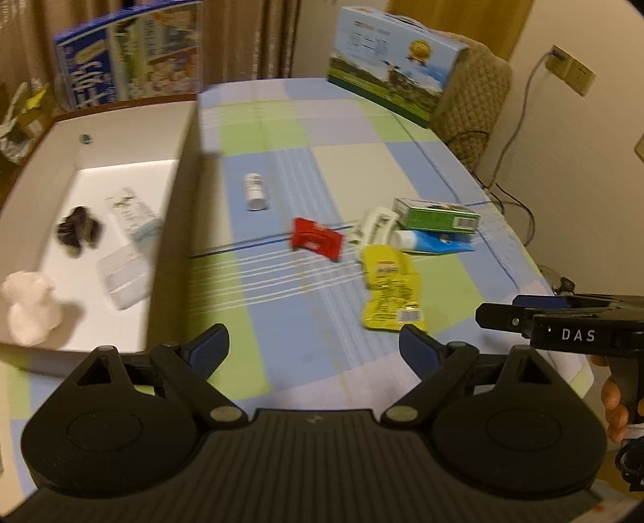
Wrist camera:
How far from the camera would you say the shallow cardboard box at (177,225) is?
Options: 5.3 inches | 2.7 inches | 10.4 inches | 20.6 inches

10.4 inches

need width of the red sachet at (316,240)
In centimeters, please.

3.2 centimeters

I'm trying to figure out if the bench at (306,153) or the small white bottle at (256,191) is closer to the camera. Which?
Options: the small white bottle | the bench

the small white bottle

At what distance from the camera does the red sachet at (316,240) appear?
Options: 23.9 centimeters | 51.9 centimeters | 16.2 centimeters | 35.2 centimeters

35.2 centimeters

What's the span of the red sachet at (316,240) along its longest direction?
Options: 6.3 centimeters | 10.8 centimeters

6.3 centimeters

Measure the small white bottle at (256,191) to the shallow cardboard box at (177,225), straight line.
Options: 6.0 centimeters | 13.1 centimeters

13.1 centimeters

